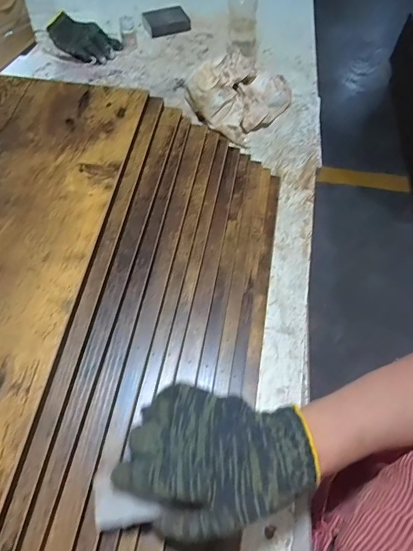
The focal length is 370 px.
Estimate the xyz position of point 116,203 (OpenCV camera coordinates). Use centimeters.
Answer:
(-10.0, -8.0, 41.5)

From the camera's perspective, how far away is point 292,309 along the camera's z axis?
0.505 meters

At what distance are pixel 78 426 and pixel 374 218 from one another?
5.091 feet

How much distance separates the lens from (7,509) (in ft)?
0.854

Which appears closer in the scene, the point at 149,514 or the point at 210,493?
the point at 210,493

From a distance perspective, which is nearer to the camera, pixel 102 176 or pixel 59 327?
pixel 59 327

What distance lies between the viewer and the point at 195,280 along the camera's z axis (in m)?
0.442

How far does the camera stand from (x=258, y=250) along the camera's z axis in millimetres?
525

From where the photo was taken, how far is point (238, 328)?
450 mm

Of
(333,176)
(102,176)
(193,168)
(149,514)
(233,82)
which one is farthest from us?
(333,176)

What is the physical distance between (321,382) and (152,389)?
1.146 metres

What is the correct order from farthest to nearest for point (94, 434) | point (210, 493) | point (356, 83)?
point (356, 83) → point (94, 434) → point (210, 493)

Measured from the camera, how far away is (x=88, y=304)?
35.1 centimetres

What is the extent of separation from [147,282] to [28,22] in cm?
73.6

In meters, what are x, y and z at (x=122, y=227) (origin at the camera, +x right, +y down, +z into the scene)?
(-0.091, -0.052, 0.405)

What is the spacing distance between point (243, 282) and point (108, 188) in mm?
202

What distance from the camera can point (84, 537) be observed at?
0.936 feet

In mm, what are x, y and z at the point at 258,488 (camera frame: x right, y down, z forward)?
(37, 151, 266)

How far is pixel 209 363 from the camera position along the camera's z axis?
411mm

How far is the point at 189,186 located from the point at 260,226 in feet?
0.412

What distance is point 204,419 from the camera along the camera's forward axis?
0.922 ft

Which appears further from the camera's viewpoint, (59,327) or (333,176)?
(333,176)

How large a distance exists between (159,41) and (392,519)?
989 mm
